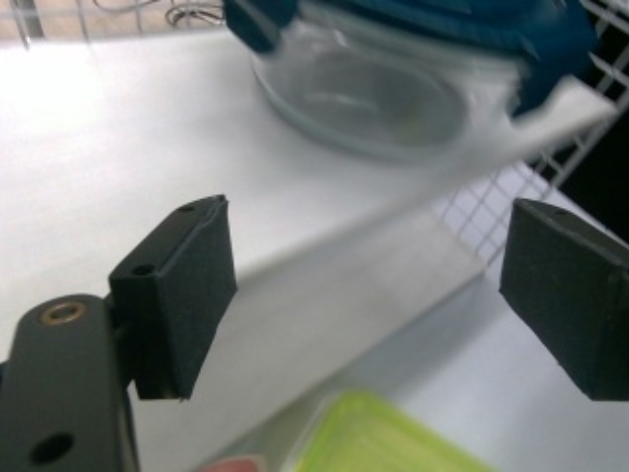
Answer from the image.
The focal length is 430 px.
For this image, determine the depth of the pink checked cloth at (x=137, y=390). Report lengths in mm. not in this picture
How far from the camera would you say point (x=423, y=329) is in mm? 374 millimeters
Answer this for the image: the yellow-green rectangular tub at (x=386, y=445) closer to the camera than point (x=248, y=101)? no
